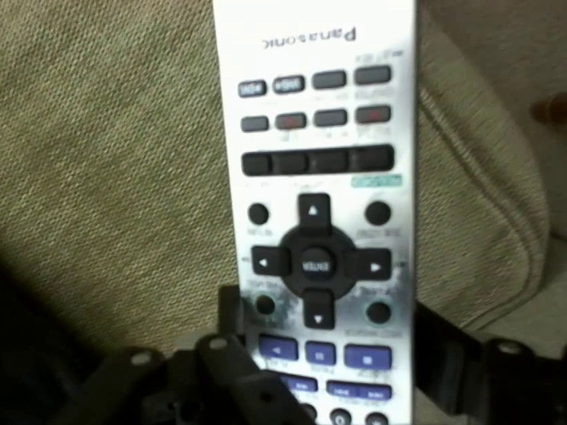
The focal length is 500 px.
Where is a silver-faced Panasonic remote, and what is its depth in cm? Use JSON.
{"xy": [318, 57], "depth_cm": 12.7}
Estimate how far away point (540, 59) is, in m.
0.638
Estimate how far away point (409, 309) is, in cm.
13.9
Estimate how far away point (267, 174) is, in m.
0.140
